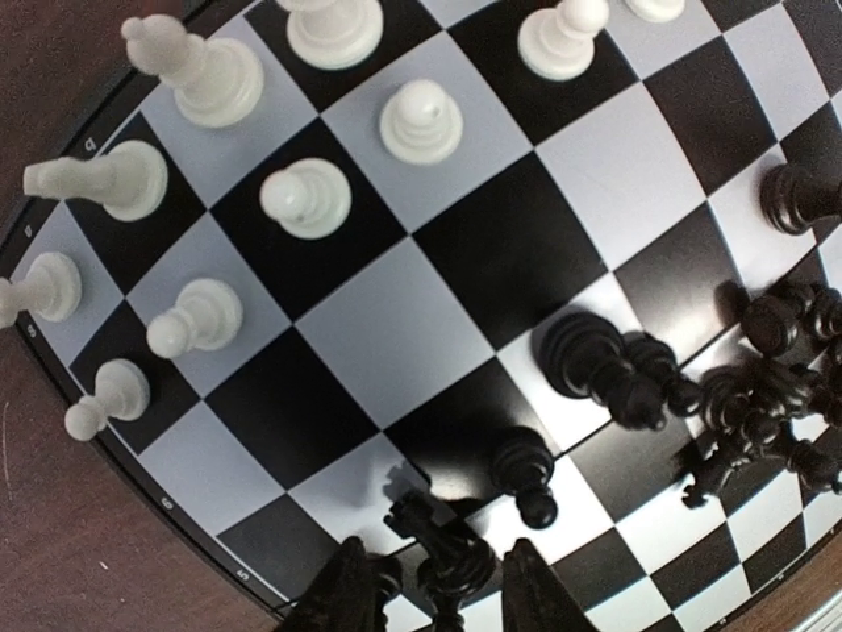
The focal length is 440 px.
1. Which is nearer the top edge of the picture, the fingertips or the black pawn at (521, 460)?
The black pawn at (521, 460) is nearer the top of the picture than the fingertips.
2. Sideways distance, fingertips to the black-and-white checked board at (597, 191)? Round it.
Right 3 centimetres.
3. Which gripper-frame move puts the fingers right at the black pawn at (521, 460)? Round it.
Right 2 centimetres, up 2 centimetres, forward 1 centimetre.
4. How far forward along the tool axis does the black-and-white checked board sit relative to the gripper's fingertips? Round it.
3 centimetres.
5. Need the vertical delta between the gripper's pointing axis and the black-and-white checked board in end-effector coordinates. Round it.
Up 8 centimetres.
